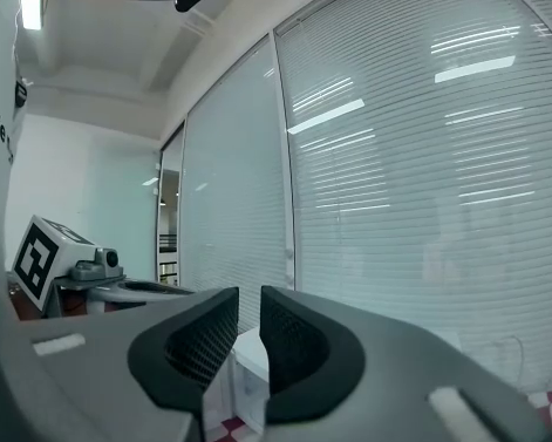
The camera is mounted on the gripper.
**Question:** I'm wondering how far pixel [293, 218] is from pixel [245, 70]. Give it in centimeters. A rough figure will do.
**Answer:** 107 cm

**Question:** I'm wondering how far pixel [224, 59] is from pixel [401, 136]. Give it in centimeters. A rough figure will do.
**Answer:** 155 cm

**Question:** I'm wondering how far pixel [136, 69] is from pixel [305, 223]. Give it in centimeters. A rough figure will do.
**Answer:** 349 cm

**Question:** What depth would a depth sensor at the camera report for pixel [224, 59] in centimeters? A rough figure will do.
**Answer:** 113 cm

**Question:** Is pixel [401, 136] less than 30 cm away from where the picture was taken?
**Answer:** no

